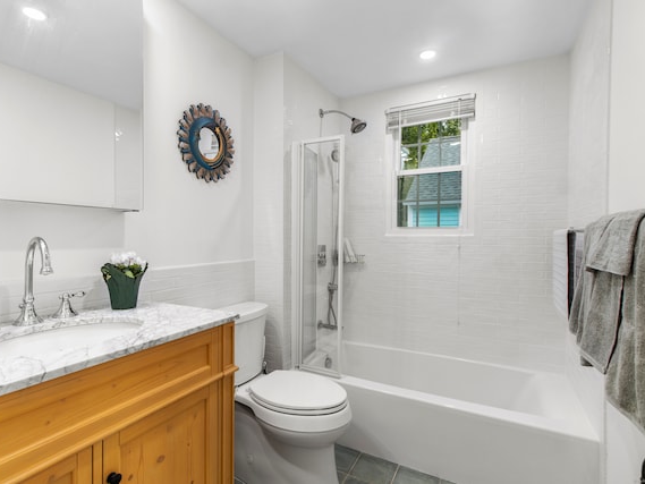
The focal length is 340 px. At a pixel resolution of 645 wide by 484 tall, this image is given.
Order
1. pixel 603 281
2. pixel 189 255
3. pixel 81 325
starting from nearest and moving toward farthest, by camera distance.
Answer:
pixel 603 281
pixel 81 325
pixel 189 255

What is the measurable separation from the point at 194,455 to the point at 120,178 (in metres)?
1.13

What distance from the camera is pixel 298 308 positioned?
7.63ft

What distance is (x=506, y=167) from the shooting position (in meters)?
2.47

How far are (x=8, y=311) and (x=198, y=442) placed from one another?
2.63 feet

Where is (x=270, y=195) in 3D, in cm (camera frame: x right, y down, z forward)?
(-35, -31, 229)

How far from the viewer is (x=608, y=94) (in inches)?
59.0

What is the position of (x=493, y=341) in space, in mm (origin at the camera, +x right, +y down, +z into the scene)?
(1237, 723, 2517)

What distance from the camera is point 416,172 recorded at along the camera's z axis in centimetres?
278

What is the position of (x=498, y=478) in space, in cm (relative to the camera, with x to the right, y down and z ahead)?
(87, 117, 172)

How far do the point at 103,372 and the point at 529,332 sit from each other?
2.55 metres

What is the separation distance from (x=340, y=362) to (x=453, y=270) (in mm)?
1119

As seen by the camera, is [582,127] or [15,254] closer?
[15,254]

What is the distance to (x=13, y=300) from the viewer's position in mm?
1154

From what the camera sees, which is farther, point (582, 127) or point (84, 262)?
point (582, 127)

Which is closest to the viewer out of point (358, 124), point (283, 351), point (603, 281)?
point (603, 281)

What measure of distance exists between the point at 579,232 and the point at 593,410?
85 centimetres

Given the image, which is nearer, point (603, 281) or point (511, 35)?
point (603, 281)

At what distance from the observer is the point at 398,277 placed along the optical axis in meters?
2.80

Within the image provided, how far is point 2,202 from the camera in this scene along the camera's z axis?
115 centimetres

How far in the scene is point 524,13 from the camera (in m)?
1.89

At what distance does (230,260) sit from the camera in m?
2.14

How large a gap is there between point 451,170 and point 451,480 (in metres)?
2.01
